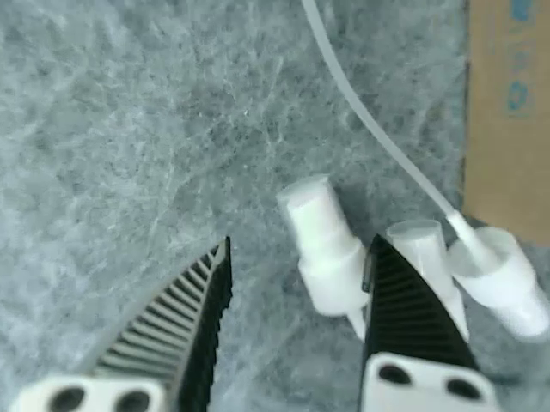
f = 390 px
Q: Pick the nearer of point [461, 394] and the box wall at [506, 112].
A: point [461, 394]
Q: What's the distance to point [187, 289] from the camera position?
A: approximately 107 millimeters
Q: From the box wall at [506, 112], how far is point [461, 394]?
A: approximately 79 millimeters
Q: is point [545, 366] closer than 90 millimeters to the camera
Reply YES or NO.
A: NO
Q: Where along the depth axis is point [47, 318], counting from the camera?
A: approximately 139 millimeters
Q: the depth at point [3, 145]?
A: approximately 131 millimeters
